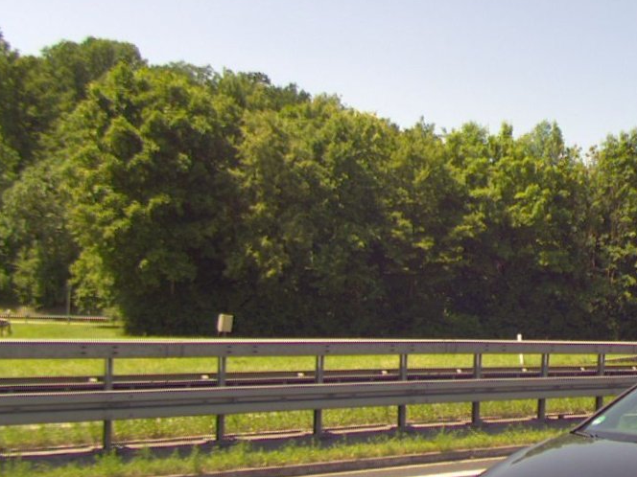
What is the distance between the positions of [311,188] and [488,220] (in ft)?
34.0

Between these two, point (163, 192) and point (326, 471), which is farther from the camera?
point (163, 192)

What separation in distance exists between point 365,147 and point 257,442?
3717 cm

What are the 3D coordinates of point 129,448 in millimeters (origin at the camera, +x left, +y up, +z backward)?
(2102, -2304, -11192)

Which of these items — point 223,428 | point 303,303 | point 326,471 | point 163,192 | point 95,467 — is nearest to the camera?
point 95,467

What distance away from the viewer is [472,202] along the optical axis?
51.0 meters

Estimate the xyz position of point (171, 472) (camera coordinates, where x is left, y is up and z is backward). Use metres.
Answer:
(1.54, -2.39, -10.38)

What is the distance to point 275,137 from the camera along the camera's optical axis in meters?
48.1

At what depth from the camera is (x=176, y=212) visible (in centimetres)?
4529

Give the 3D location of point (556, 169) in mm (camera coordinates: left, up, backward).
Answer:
(-14508, 4231, -57402)

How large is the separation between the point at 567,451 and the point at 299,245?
4067 cm

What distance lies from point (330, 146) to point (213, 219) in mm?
6538

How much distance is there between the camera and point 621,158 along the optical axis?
53.3 metres

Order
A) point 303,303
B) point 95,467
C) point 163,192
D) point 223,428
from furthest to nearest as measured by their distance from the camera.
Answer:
point 303,303, point 163,192, point 223,428, point 95,467

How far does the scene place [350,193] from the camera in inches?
2024

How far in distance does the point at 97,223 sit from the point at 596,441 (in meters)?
42.2

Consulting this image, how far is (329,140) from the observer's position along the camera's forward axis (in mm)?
48776

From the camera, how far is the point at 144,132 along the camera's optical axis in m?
46.6

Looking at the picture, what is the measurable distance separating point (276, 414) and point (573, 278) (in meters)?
42.0

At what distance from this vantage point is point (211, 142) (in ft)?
171

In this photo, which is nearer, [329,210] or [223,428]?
[223,428]

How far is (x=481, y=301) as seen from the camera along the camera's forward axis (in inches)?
2076
